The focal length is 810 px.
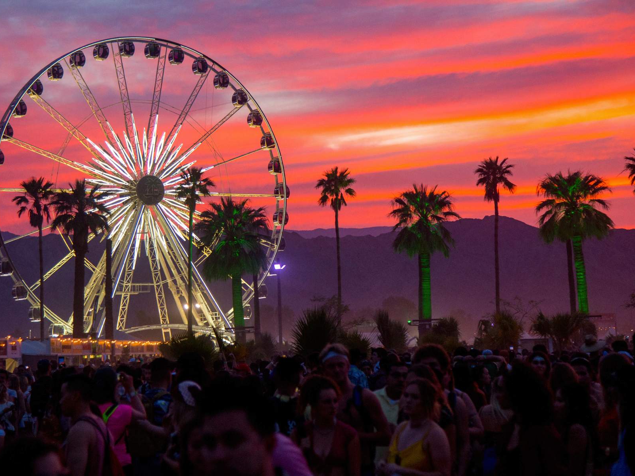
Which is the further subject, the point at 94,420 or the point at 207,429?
the point at 94,420

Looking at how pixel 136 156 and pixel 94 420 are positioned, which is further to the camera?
pixel 136 156

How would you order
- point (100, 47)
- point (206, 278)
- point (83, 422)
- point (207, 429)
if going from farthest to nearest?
point (206, 278), point (100, 47), point (83, 422), point (207, 429)

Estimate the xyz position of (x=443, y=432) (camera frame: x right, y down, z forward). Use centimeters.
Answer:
(87, 133, 557)

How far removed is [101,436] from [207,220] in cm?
4501

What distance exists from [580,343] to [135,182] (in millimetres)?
25328

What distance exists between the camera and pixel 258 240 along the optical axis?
167 ft

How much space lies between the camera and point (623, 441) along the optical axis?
558 centimetres

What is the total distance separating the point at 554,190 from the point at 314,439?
49950 mm

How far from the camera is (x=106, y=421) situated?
21.5 feet

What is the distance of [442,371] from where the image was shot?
7.58m

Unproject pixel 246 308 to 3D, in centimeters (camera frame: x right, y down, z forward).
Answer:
(-450, 445, 5133)

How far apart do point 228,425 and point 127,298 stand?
5044 cm

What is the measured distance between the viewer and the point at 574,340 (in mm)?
44388

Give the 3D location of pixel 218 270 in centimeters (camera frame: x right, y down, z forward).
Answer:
(-612, 203, 5006)

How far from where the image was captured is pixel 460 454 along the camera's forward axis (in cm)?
665

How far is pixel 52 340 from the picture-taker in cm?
4206

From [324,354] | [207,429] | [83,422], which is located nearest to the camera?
[207,429]

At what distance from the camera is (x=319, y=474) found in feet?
18.5

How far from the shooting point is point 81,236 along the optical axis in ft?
157

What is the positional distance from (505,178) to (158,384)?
50.9m

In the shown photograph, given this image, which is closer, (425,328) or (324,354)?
(324,354)

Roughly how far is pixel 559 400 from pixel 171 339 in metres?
21.3
